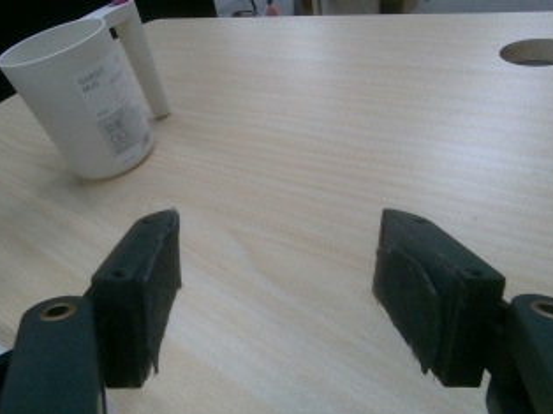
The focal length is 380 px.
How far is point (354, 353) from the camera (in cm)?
15.5
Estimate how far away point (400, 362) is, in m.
0.15
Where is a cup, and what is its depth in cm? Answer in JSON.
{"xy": [64, 66], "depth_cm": 23.3}
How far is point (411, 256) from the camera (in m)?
0.09
